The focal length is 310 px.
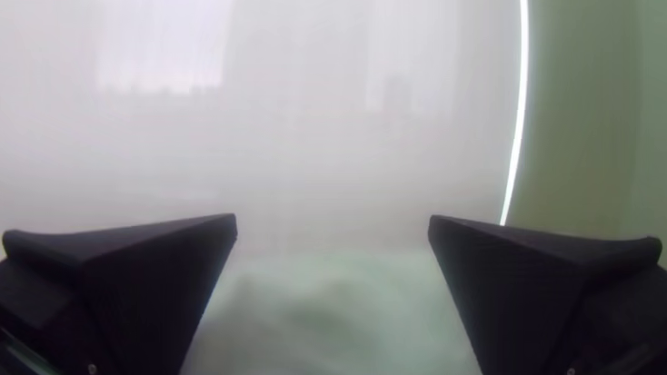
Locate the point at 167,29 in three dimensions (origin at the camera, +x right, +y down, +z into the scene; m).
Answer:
(-0.241, -0.218, 0.359)

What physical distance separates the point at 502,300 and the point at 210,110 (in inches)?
17.18

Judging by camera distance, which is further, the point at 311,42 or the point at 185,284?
the point at 311,42

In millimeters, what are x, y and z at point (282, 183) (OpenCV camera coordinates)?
(-79, -5, 478)

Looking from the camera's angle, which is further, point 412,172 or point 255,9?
point 412,172

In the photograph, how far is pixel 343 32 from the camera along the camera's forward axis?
429 millimetres

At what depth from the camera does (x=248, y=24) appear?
39.0cm

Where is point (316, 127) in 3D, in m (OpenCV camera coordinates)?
(-0.026, -0.091, 0.469)

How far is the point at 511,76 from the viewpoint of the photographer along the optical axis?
1.759 feet

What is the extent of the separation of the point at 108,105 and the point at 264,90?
24.8 cm

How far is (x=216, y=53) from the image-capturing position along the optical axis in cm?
39.3

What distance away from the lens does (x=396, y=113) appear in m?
0.495

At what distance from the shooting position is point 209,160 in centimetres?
43.7

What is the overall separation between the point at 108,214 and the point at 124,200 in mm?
44

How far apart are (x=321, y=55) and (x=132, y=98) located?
29.5 centimetres

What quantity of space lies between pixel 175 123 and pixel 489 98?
1.820 ft

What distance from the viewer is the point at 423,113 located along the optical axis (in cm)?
50.7

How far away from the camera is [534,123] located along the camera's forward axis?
0.545 metres

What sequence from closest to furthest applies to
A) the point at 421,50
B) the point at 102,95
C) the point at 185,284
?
the point at 185,284
the point at 102,95
the point at 421,50

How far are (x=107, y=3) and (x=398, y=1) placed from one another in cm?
46.4

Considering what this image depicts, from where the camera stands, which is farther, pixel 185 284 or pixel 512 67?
pixel 512 67

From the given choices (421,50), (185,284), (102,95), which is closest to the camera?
(185,284)

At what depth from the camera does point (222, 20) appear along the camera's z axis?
1.238ft
